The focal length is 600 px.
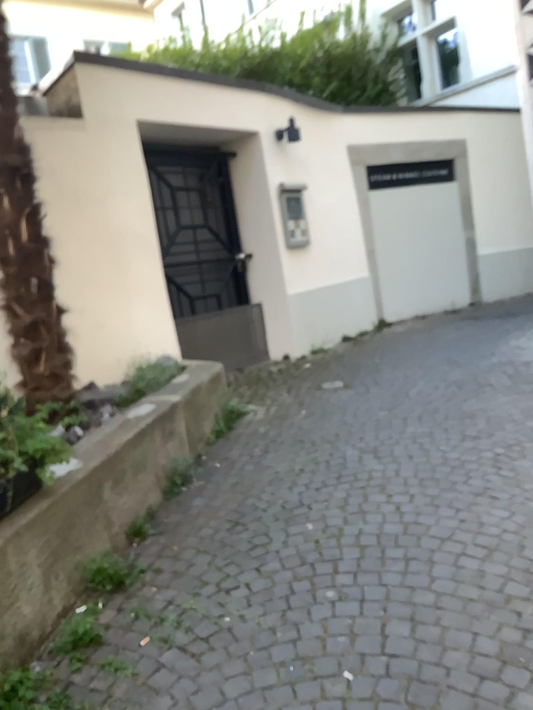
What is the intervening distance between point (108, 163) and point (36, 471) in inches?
110

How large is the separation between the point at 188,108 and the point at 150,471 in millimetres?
3149

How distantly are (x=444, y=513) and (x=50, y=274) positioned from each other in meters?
2.29

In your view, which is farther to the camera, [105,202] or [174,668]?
[105,202]

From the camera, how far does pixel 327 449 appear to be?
11.1 ft

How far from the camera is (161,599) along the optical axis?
7.03ft

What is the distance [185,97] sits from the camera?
4.82 meters

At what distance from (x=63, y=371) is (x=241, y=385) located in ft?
6.07

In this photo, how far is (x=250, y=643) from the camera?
185 centimetres

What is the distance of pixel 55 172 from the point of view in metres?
4.00

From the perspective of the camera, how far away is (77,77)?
4184 millimetres

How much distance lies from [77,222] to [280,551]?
9.07 ft

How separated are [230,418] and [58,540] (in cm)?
190

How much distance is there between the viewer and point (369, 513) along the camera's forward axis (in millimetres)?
2561

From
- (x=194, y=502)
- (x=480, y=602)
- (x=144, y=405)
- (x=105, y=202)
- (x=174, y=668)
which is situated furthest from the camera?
(x=105, y=202)

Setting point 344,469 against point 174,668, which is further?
point 344,469

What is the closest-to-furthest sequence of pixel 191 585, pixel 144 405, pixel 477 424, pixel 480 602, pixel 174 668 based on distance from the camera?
pixel 174 668 < pixel 480 602 < pixel 191 585 < pixel 144 405 < pixel 477 424

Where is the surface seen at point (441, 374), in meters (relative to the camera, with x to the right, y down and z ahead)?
(1.33, 0.21, 4.54)

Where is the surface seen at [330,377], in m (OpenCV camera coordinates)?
(0.53, 0.25, 4.91)

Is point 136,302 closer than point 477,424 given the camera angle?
No

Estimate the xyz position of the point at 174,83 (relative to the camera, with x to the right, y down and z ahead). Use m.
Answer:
(-0.71, -2.08, 4.73)

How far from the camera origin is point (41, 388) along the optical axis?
10.6ft

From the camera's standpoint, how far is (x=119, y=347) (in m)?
4.29
